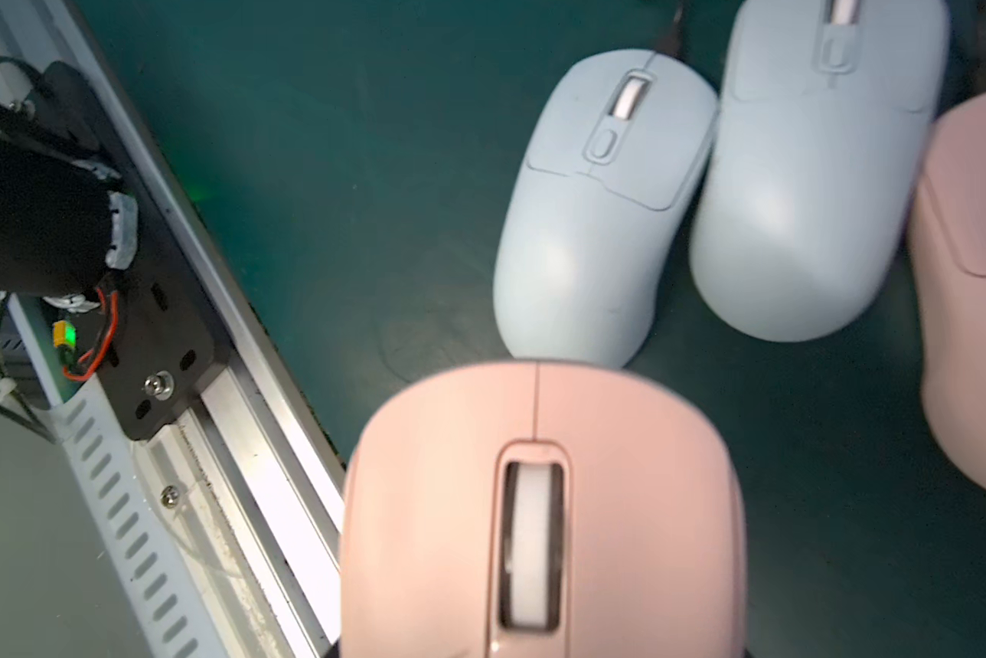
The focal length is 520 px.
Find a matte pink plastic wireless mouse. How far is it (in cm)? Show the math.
Position in the image: (540, 565)
Endpoints: (341, 604), (744, 604)
Size in the image = 744 - 341 = 403 px
Actual size: about 5.9 cm
Distance = focal length * actual size / size in the image = 520 * 5.9 / 403 = 7.6 cm
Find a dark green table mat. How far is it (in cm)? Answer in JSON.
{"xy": [346, 129], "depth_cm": 23.3}
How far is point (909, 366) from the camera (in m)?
0.164
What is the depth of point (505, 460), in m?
0.076
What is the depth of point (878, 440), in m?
0.165
